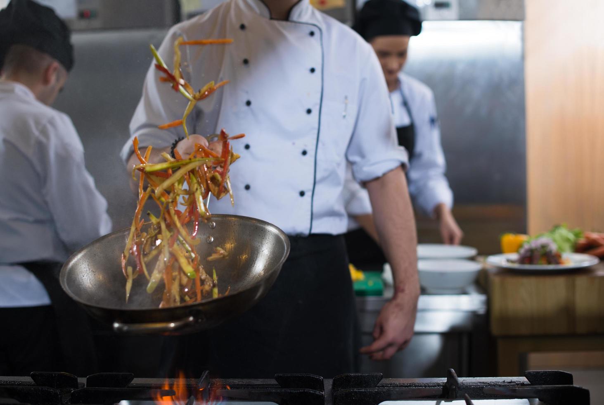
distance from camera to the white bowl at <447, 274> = 2.31 metres.
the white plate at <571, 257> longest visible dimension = 0.31 metres.
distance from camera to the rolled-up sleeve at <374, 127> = 1.91 metres.
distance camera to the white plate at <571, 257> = 2.55 metres.
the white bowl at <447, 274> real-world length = 0.16 metres.
